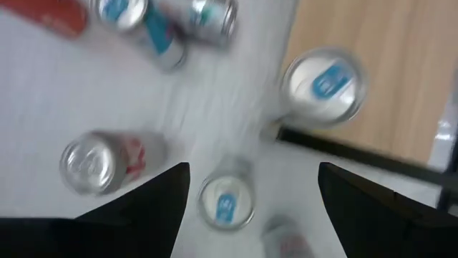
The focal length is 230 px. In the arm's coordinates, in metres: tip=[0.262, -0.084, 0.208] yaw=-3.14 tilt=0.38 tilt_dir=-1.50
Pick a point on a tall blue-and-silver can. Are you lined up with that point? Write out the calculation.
Tall blue-and-silver can: pixel (323, 84)
Where the gripper would land: (243, 149)
Error right in the picture ~ 0.049 m
Error up in the picture ~ 0.051 m
Picture right, in the arm's axes = (cos(yaw), sin(yaw)) = (cos(-3.14), sin(-3.14)) = (-1.000, -0.002)
Picture up, in the arm's axes = (-sin(yaw), cos(yaw)) = (0.002, -1.000)
Move = error right * picture right + error up * picture up = 0.049 * (-1.000, -0.002) + 0.051 * (0.002, -1.000) = (-0.049, -0.051) m
Target = tip + move = (0.262, -0.084) + (-0.049, -0.051) = (0.213, -0.135) m
Length of the move = sqrt((-0.049)**2 + (-0.051)**2) = 0.071 m
Lined up (within 0.02 m)? 0.071 >= 0.02, so no
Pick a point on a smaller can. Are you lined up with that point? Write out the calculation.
Smaller can: pixel (226, 203)
Where the gripper would land: (243, 149)
Error right in the picture ~ -0.017 m
Error up in the picture ~ -0.040 m
Picture right, in the arm's axes = (cos(yaw), sin(yaw)) = (cos(-3.14), sin(-3.14)) = (-1.000, -0.002)
Picture up, in the arm's axes = (-sin(yaw), cos(yaw)) = (0.002, -1.000)
Move = error right * picture right + error up * picture up = -0.017 * (-1.000, -0.002) + (-0.040) * (0.002, -1.000) = (0.017, 0.040) m
Target = tip + move = (0.262, -0.084) + (0.017, 0.040) = (0.279, -0.044) m
Length of the move = sqrt(0.017**2 + 0.040**2) = 0.043 m
Lined up (within 0.02 m)? 0.043 >= 0.02, so no
